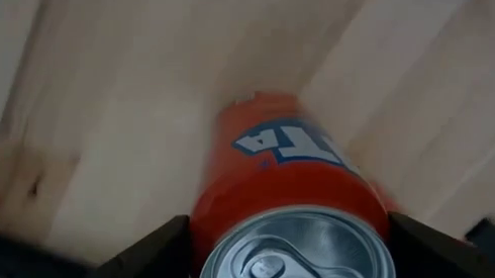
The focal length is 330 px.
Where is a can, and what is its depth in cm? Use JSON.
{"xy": [292, 275], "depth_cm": 9.3}
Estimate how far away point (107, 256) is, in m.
0.232
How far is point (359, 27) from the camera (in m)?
0.180
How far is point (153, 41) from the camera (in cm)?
17.4
